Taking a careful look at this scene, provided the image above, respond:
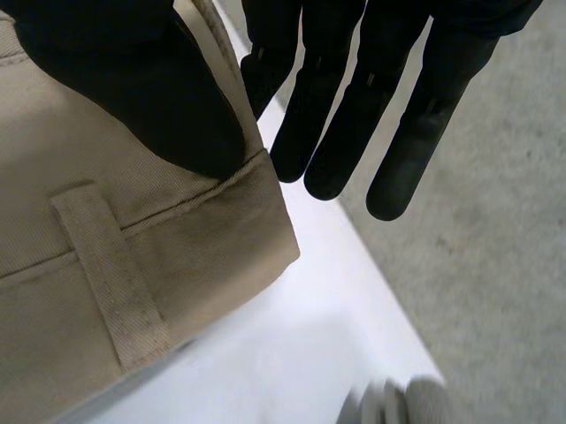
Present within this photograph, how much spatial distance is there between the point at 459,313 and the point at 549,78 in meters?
0.345

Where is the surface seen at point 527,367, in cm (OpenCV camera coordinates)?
(35.4, 22.8, 49.3)

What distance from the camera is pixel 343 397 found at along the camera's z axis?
0.999ft

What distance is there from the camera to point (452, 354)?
0.538 metres

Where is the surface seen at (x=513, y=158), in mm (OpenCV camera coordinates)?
(319, -69, 472)

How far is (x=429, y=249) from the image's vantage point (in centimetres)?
53.5

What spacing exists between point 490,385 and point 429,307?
0.139 meters

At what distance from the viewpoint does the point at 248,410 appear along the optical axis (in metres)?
0.219

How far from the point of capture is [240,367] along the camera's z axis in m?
0.232

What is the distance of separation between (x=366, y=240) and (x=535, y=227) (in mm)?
233

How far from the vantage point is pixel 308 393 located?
270 mm

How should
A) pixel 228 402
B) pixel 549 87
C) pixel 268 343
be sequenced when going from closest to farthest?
pixel 228 402, pixel 268 343, pixel 549 87

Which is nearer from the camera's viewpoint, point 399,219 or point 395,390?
point 395,390

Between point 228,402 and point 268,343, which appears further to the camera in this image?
point 268,343

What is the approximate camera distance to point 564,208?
453 mm

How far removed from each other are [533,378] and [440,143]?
361mm

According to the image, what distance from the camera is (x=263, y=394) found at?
23.5 centimetres

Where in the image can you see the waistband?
(105, 291)
